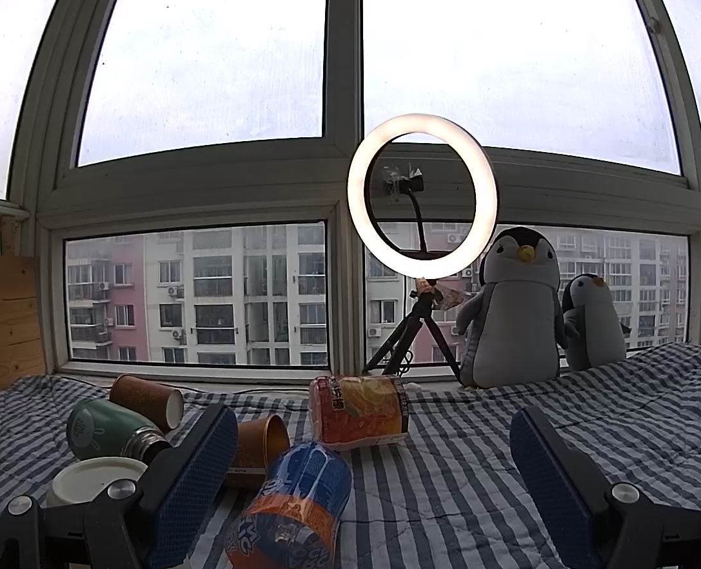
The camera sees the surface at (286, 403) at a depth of 22.6 inches.
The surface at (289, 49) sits 28.4 inches from the camera.
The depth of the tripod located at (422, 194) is 26.6 inches.
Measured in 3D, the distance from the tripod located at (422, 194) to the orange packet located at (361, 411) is 16.4 inches.
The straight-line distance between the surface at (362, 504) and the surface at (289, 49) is 31.9 inches.
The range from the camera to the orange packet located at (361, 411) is 15.6 inches.
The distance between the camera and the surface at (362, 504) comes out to 11.8 inches.
